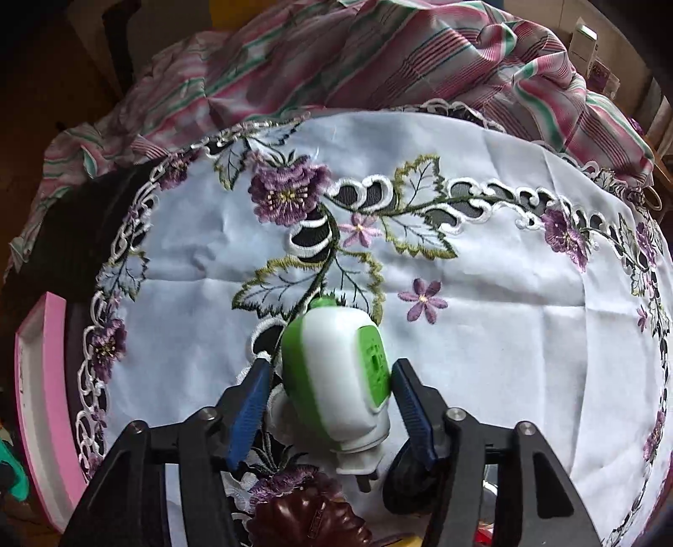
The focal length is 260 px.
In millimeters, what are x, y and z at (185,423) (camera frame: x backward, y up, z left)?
(-66, -41, 46)

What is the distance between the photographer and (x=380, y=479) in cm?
11.7

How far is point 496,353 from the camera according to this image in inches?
5.16

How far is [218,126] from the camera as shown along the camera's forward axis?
13.01 inches

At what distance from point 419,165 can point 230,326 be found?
17.8 cm

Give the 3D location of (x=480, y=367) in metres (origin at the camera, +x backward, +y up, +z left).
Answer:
(-0.130, -0.044, -0.089)

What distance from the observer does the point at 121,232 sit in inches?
7.69

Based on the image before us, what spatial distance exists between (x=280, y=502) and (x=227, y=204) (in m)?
0.20

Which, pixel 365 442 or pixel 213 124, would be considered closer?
pixel 365 442

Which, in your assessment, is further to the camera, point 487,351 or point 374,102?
point 374,102

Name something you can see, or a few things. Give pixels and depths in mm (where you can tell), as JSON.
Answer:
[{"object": "brown fluted mould", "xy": [307, 517]}, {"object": "striped blanket", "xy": [378, 54]}, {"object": "embroidered tablecloth", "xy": [483, 336], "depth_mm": 135}, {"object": "black cylinder", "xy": [404, 484]}]

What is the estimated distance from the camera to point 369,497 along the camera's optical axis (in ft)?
0.37

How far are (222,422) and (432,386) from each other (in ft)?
0.36

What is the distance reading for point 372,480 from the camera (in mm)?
118

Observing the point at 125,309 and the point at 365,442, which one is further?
the point at 125,309

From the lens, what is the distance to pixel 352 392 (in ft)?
0.31

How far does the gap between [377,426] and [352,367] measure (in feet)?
0.09

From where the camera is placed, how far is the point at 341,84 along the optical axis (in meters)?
0.26
